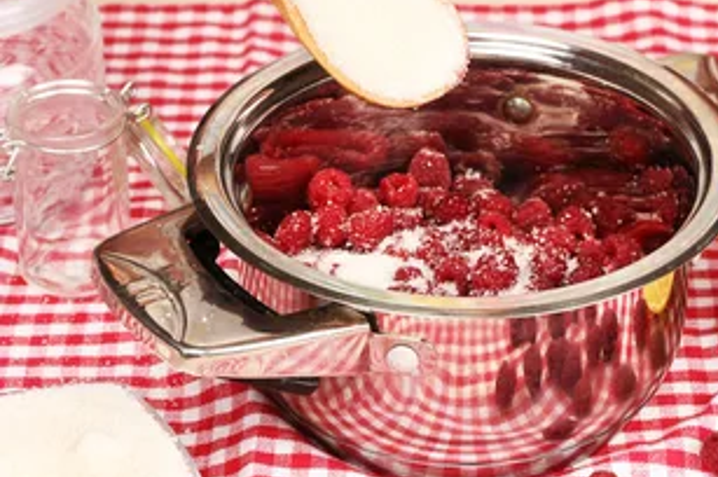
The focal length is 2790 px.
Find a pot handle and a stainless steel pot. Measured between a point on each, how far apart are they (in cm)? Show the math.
Pot handle: at (221, 309), depth ≈ 95.4 cm
Stainless steel pot: at (422, 342), depth ≈ 93.7 cm
Offset across the image ≈ 7.0 cm
Depth offset = 95.4 - 93.7 = 1.7 cm
Distance = √(offset across the image² + depth offset²) = √(7.0² + 1.7²) = 7.2 cm
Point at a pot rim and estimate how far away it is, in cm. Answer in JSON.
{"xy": [482, 50], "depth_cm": 108.1}
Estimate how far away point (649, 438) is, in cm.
102.7
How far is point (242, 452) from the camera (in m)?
1.017
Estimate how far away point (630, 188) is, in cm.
106.7
